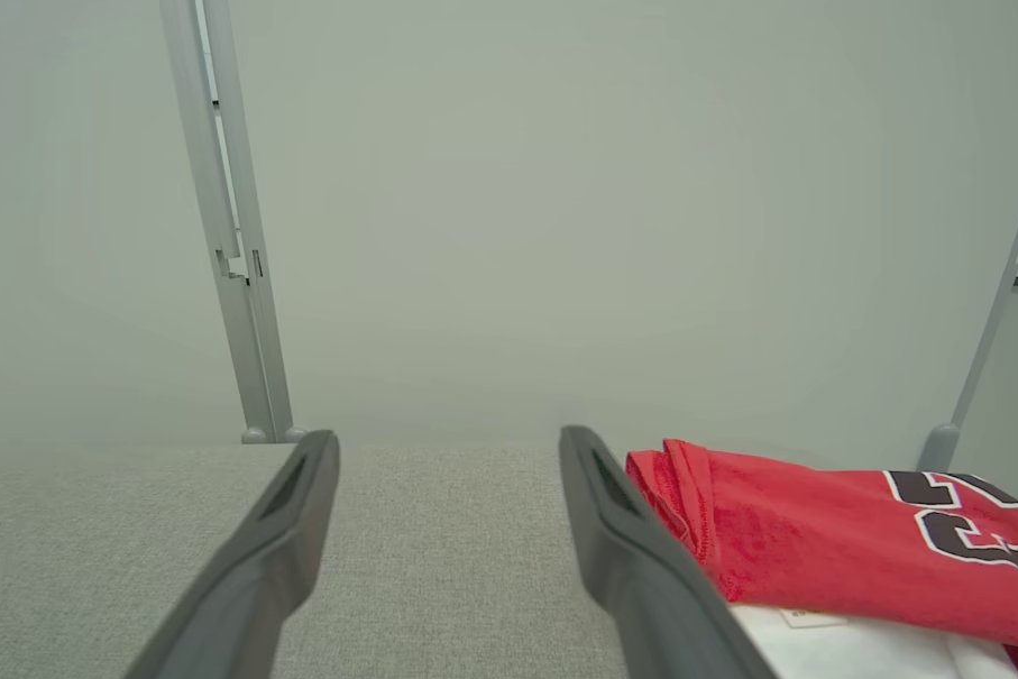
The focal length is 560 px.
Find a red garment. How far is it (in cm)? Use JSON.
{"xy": [919, 550], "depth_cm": 24.8}
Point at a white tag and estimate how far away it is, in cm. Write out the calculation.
Pixel: (800, 617)
Opposite edges: (783, 618), (847, 621)
Span in pixels = √((847 − 783)² + (621 − 618)²) = 64 px
Real span ≈ 2.8 cm
Distance = focal length × real span / span in pixels = 560 × 2.8 / 64 = 24.5 cm
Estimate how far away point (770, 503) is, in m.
0.286
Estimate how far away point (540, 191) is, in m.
0.679
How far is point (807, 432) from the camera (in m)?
0.776
